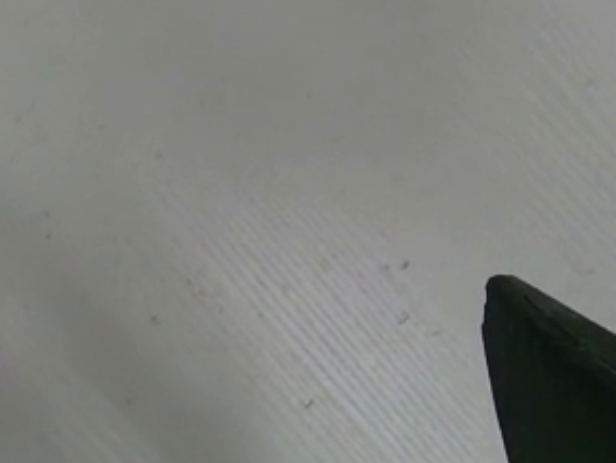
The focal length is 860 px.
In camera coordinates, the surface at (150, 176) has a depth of 30 centimeters.
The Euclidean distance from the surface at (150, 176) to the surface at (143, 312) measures 5 centimeters.
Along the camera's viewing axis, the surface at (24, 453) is 28 centimeters out.
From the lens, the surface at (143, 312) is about 29 centimeters away.
